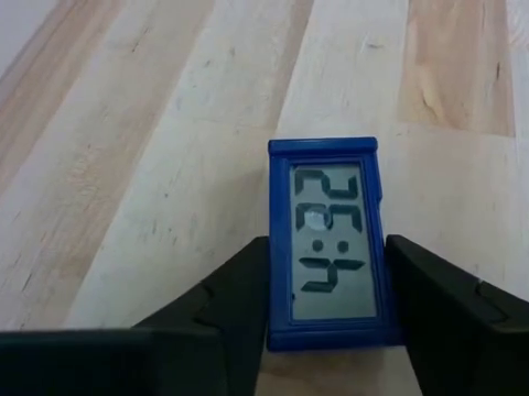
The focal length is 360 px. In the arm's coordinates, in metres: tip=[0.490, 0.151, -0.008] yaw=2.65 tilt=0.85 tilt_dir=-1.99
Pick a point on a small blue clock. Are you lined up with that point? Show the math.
Small blue clock: at (325, 244)
Where the gripper would land, going straight down: (337, 258)
Offset right in the image ~ -0.003 m
Offset up in the image ~ -0.001 m
Image right, in the arm's axes = (cos(yaw), sin(yaw)) = (cos(2.65), sin(2.65)) = (-0.882, 0.472)
Image up, in the arm's axes = (-sin(yaw), cos(yaw)) = (-0.472, -0.882)
Move = offset right * image right + offset up * image up = -0.003 * (-0.882, 0.472) + (-0.001) * (-0.472, -0.882) = (0.003, -0.001) m
Target = tip + move = (0.490, 0.151) + (0.003, -0.001) = (0.493, 0.150) m
Distance to move = sqrt(0.003**2 + (-0.001)**2) = 0.003 m
Lined up (within 0.02 m)? 0.003 < 0.02, so yes
